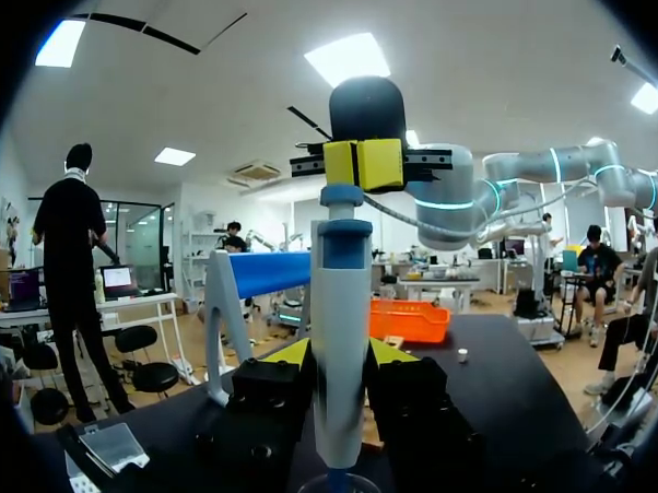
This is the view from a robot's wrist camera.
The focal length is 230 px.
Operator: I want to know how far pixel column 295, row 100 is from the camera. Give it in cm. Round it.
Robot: 213
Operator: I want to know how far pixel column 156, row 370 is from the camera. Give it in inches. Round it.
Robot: 36
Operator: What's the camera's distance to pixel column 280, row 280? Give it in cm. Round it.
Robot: 38
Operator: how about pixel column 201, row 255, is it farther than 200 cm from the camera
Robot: Yes.
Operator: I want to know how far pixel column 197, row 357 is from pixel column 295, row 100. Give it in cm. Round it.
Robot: 286
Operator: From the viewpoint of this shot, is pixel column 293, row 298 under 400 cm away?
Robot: Yes.
